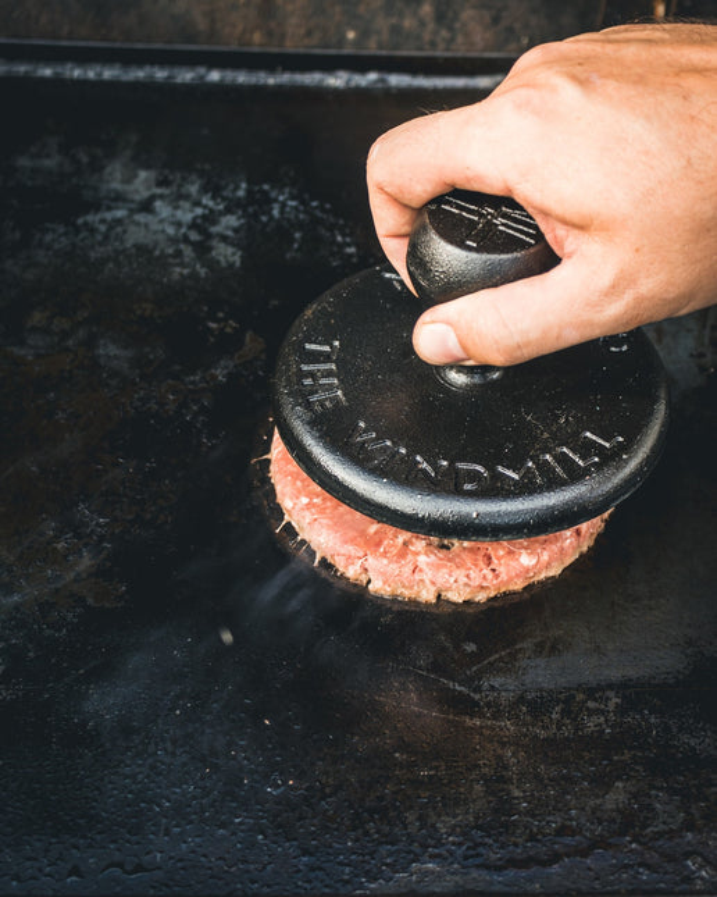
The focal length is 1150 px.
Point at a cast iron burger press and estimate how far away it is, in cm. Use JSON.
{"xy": [464, 410], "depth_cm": 40.8}
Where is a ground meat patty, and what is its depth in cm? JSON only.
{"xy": [416, 552], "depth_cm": 41.8}
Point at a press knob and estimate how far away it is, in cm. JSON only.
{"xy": [473, 257], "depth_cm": 35.5}
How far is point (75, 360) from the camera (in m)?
0.476
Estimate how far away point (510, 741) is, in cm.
37.8
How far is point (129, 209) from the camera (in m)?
0.548
